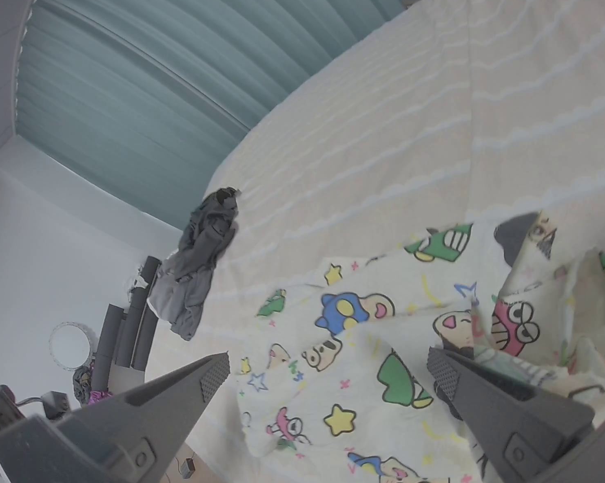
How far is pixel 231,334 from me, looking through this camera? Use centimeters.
34.6 centimeters.

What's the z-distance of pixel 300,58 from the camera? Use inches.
42.2 inches.

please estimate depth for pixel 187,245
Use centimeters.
56.5 centimeters.

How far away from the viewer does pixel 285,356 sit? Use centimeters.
18.4 centimeters.

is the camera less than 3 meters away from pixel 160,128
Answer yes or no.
Yes.

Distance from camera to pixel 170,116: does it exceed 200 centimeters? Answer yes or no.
No.

